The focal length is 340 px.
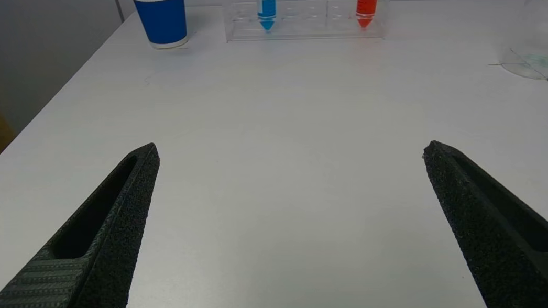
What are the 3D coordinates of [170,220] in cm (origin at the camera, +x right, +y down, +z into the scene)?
(-8.2, 5.3, 26.4)

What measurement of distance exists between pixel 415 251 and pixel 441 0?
1.894 feet

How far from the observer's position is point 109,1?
698 millimetres

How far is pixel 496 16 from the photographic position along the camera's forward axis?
0.560 metres

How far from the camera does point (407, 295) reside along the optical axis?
0.213m

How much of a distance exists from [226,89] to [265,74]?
2.33 inches

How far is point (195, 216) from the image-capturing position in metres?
0.266

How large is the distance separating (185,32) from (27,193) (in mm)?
315

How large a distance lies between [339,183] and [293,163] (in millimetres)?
46

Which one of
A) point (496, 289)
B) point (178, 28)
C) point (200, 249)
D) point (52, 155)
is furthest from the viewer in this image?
point (178, 28)

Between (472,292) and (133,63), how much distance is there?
18.31 inches

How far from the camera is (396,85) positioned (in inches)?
15.89

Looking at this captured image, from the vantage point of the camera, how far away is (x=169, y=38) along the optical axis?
49.4 centimetres

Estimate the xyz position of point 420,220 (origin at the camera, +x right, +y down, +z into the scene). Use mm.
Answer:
(112, 50, 256)

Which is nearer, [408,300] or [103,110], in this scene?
[408,300]

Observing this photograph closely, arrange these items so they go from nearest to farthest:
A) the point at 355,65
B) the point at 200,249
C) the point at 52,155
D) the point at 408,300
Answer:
the point at 408,300, the point at 200,249, the point at 52,155, the point at 355,65

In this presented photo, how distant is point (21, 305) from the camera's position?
0.203ft

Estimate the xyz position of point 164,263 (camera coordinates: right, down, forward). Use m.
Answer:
(-0.077, 0.077, 0.235)

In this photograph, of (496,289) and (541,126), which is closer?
(496,289)

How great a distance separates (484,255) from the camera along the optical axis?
8.8 cm

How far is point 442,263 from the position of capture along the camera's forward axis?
0.229 meters

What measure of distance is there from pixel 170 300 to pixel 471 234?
0.610ft

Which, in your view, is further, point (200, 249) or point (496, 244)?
point (200, 249)
